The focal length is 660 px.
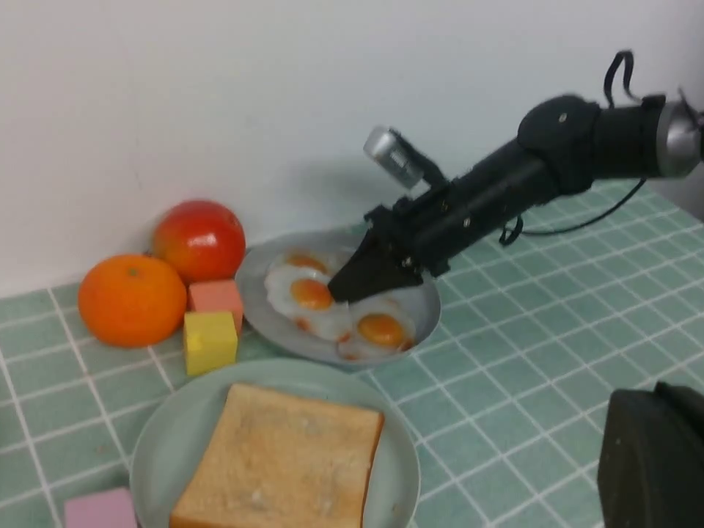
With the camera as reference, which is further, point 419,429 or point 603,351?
point 603,351

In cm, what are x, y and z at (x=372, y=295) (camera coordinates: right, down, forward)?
(2.0, 3.0, 61.9)

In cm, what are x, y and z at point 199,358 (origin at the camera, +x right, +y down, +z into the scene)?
(-11.4, 7.2, 50.6)

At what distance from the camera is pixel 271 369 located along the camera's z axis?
50.9 cm

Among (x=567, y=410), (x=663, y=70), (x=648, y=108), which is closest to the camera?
(x=648, y=108)

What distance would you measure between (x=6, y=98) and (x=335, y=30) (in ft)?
0.856

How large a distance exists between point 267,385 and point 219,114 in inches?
9.09

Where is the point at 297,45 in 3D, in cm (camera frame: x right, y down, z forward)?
(-4.6, -18.4, 56.7)

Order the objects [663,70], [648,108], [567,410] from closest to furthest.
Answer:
[648,108]
[567,410]
[663,70]

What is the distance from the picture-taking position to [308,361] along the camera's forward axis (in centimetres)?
54.3

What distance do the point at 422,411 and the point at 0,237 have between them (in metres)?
0.354

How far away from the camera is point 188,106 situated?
0.546m

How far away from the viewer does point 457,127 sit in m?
0.731

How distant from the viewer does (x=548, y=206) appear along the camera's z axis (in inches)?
34.42

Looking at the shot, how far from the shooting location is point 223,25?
523 millimetres

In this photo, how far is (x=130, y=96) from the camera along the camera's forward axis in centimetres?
51.8

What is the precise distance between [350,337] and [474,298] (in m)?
0.172

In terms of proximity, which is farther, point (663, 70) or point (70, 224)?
point (663, 70)

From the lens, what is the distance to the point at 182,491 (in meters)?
0.401

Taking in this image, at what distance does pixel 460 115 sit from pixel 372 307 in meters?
0.256

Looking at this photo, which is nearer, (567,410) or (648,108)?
(648,108)

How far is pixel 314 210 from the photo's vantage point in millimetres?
684

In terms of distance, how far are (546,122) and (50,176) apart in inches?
14.90
